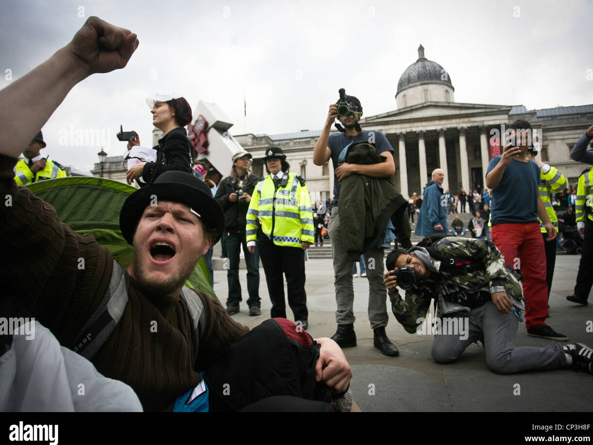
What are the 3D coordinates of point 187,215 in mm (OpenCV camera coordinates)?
(-428, -28, 1448)

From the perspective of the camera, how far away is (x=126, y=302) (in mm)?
1195

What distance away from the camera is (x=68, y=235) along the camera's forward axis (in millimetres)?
1076

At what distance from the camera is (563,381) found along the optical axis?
2.23m

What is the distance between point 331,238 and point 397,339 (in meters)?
1.14

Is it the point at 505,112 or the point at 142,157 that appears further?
the point at 505,112

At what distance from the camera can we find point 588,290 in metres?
4.40

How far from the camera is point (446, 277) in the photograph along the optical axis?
2842 mm

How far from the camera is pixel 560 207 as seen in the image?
2031 centimetres

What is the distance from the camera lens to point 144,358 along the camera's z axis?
1.17m

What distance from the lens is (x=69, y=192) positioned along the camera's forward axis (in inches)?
91.6

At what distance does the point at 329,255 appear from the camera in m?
16.2

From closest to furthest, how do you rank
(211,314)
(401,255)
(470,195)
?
(211,314)
(401,255)
(470,195)

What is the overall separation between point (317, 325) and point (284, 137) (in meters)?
56.5

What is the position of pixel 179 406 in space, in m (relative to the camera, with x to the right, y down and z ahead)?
(-0.40, 0.62, 1.26)

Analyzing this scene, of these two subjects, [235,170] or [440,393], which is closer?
[440,393]

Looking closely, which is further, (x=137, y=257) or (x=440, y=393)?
(x=440, y=393)

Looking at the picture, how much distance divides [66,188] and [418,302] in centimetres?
260

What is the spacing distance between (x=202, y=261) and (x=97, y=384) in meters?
1.98

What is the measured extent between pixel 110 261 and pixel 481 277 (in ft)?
8.49

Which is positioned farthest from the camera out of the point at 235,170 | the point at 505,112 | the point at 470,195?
the point at 505,112

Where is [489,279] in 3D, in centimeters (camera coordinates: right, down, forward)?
(142, 42, 271)

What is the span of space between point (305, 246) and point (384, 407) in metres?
2.26
